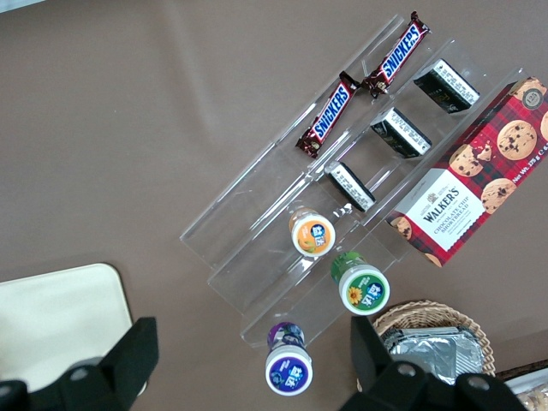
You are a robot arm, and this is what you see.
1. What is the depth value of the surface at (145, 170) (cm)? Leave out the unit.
55.9
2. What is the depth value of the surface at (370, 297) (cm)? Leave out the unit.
37.5
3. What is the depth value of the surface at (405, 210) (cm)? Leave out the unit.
40.8
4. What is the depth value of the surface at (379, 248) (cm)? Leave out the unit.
56.6
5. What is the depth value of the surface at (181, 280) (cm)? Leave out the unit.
58.2
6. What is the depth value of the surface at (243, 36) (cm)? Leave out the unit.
54.4
